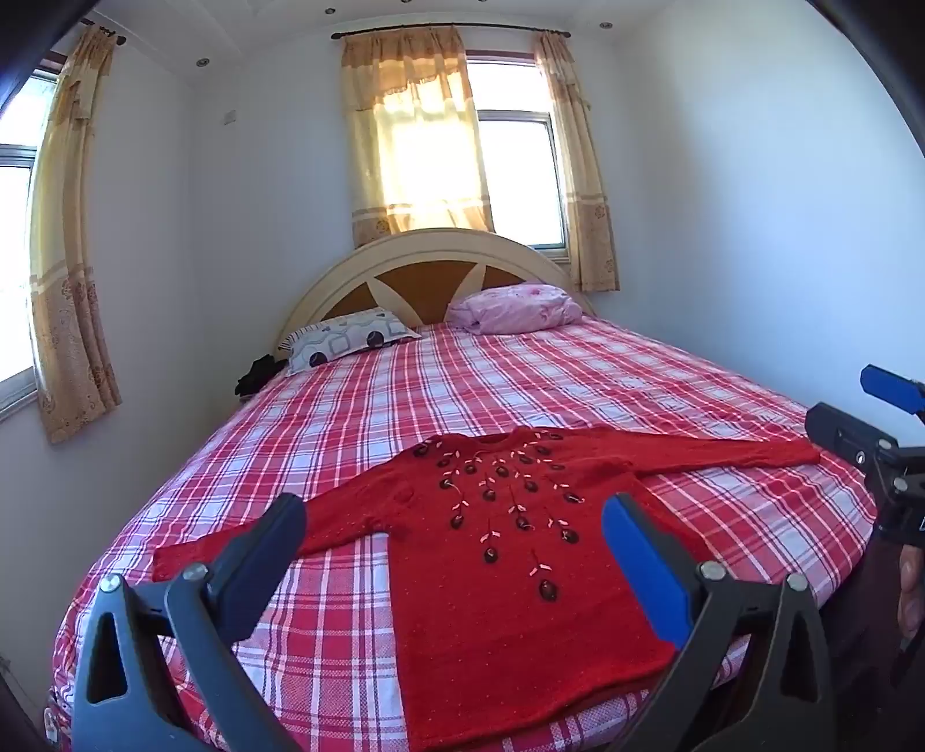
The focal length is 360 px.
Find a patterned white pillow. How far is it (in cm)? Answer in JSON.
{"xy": [353, 339], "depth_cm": 142.4}
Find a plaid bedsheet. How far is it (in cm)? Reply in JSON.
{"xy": [521, 371], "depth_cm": 97.6}
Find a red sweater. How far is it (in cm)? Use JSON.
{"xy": [498, 556], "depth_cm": 36.9}
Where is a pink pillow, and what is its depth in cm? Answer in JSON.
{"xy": [515, 307], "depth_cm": 146.6}
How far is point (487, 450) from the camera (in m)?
0.593
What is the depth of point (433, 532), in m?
0.421
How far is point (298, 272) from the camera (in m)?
1.794
